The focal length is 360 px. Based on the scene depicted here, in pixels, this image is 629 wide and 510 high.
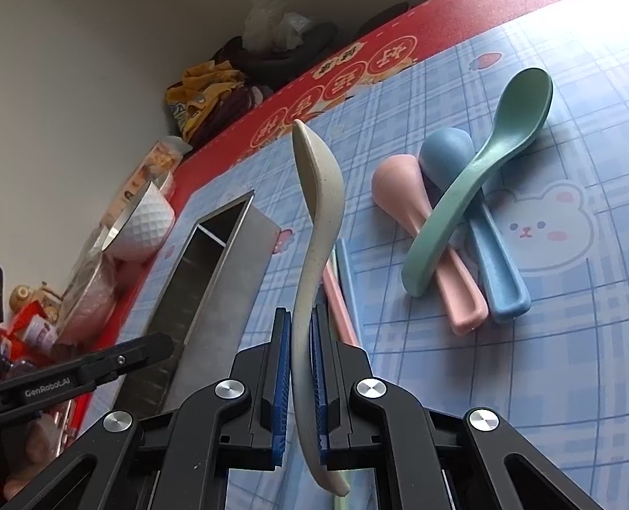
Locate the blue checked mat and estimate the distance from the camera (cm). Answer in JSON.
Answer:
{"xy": [595, 313], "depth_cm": 10.0}

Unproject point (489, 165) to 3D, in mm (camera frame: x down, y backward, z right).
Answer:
(-42, -154, 84)

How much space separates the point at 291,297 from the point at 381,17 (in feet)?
3.57

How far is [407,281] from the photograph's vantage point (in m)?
0.16

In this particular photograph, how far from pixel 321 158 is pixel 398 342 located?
0.291 feet

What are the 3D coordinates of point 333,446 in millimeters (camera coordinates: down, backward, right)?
(38, -65, 4)

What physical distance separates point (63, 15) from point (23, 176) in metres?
0.60

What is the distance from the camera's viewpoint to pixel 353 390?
77 mm

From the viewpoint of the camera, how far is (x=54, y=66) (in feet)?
2.43

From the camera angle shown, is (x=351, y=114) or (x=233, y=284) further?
(x=351, y=114)

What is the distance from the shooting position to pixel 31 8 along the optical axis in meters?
0.66

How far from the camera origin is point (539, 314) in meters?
0.12

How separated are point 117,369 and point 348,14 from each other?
1244 mm

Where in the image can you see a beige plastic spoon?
[319, 220]

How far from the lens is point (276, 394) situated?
0.260ft

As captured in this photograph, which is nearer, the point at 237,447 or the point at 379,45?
the point at 237,447

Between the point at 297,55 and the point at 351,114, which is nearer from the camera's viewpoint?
the point at 351,114

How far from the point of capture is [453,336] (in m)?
0.14

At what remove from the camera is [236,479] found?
168 mm
